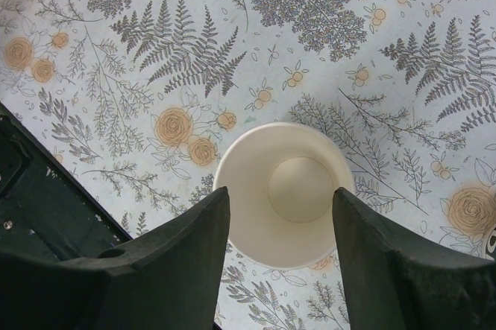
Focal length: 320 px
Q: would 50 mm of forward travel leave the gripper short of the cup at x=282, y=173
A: yes
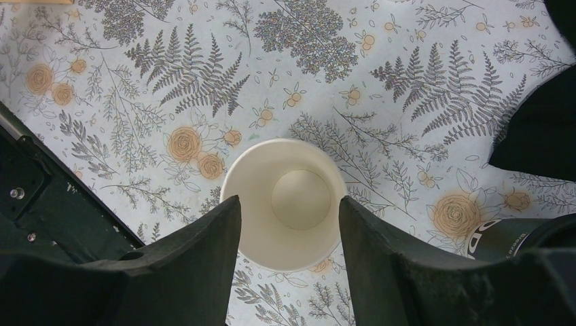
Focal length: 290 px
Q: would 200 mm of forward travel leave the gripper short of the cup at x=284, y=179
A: no
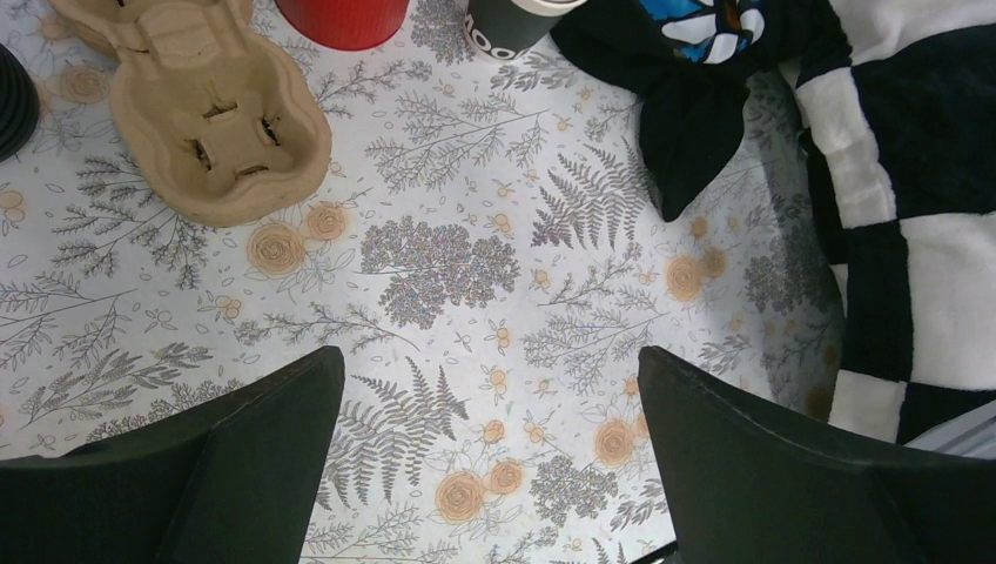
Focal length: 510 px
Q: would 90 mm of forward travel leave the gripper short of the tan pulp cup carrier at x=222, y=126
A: yes
